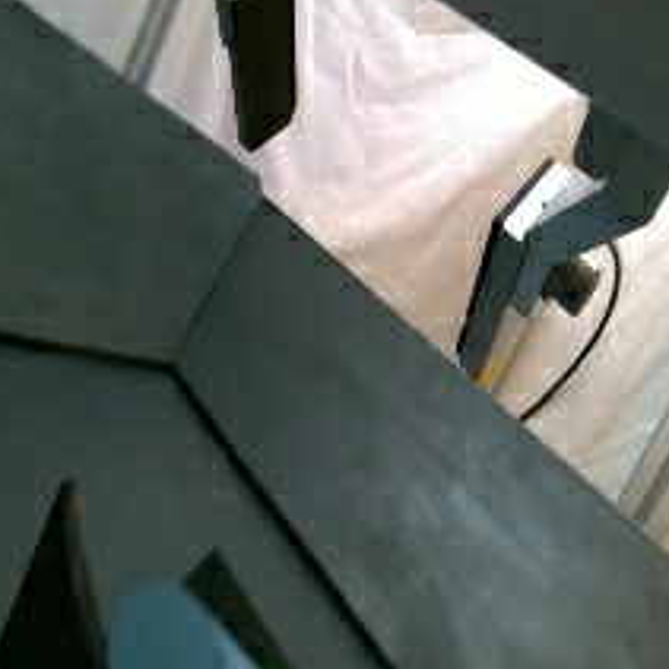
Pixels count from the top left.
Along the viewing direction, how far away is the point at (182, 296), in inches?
about 19.4 inches
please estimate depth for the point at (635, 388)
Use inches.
about 19.1 inches
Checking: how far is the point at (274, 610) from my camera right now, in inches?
about 12.6 inches
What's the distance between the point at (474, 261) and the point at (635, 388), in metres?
about 0.189 metres
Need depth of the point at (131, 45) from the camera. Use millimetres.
about 917 millimetres
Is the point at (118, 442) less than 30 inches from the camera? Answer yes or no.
yes
